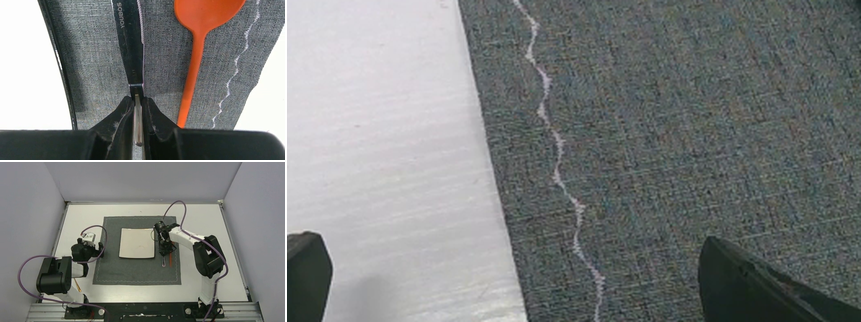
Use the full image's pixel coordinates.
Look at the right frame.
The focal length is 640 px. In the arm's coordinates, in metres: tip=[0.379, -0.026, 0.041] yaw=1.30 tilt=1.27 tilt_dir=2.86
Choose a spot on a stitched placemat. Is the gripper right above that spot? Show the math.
Stitched placemat: pixel (702, 73)
Where the gripper would land: (513, 278)
Gap right in the image: about 0.059 m
Gap up in the image: about 0.066 m
Image right, in the arm's axes = (cos(yaw), sin(yaw)) = (cos(1.30), sin(1.30)) = (0.267, 0.964)
Image up, in the arm's axes = (-sin(yaw), cos(yaw)) = (-0.964, 0.267)
Move = gap right * image right + gap up * image up = 0.059 * (0.267, 0.964) + 0.066 * (-0.964, 0.267) = (-0.048, 0.074) m
New position = tip + move = (0.379, -0.026) + (-0.048, 0.074) = (0.331, 0.048) m
Length of the move = sqrt((-0.048)^2 + 0.074^2) = 0.088 m
Lined up (within 0.02 m)? 0.088 >= 0.02, so no
